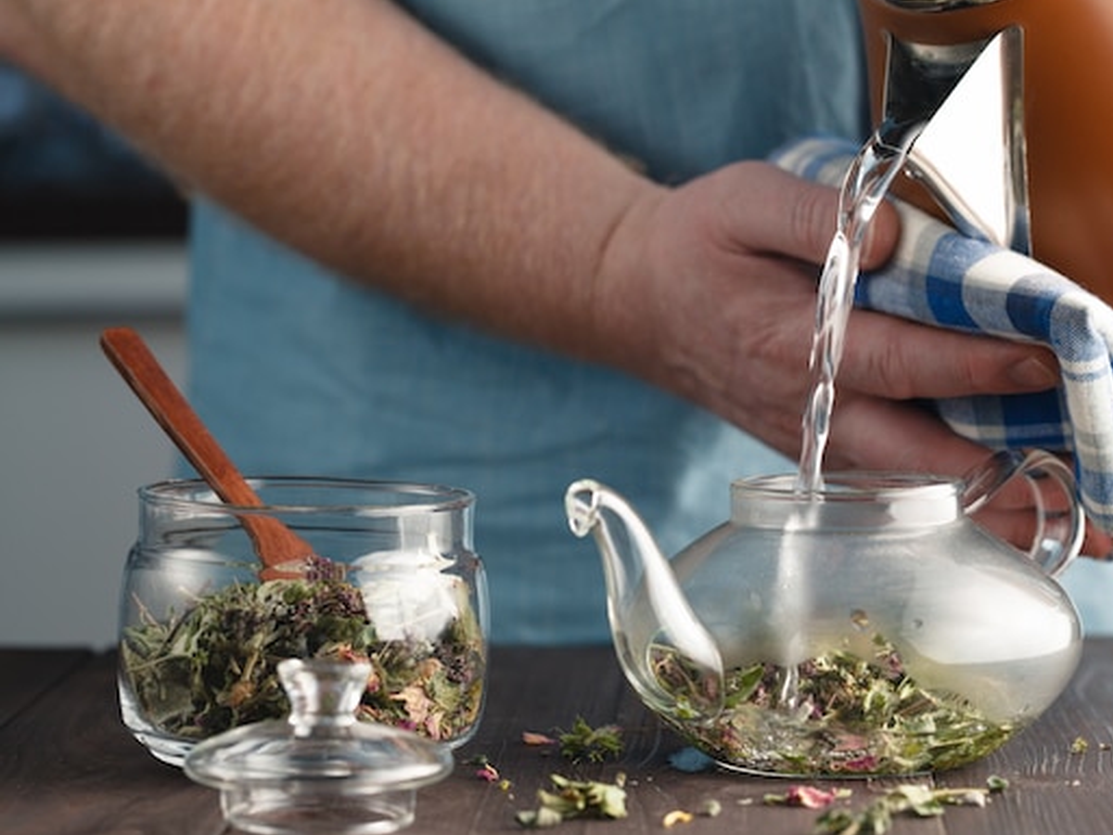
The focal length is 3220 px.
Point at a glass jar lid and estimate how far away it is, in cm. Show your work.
Pixel: (320, 762)
Endpoints: (185, 766), (452, 758)
Size in the image = sqrt((452 - 185)^2 + (766 - 758)^2) = 267 px
Real size: about 8.0 cm
Depth = focal length * real size / size in the image = 3220 * 8.0 / 267 = 96.5 cm
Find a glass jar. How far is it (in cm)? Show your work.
Pixel: (313, 612)
Endpoints: (122, 625), (482, 591)
Size in the image = sqrt((482 - 122)^2 + (625 - 591)^2) = 362 px
Real size: about 11.6 cm
Depth = focal length * real size / size in the image = 3220 * 11.6 / 362 = 103.2 cm
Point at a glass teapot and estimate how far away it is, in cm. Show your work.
Pixel: (849, 619)
Endpoints: (615, 627), (1070, 606)
Size in the image = sqrt((1070 - 615)^2 + (627 - 606)^2) = 455 px
Real size: about 14.6 cm
Depth = focal length * real size / size in the image = 3220 * 14.6 / 455 = 103.3 cm
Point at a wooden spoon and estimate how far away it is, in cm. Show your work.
Pixel: (205, 454)
Endpoints: (109, 328), (300, 575)
Size in the image = sqrt((300 - 109)^2 + (575 - 328)^2) = 312 px
Real size: about 10.6 cm
Depth = focal length * real size / size in the image = 3220 * 10.6 / 312 = 109.4 cm
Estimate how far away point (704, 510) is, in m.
1.432
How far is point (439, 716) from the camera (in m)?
1.040
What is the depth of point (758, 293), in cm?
121.1
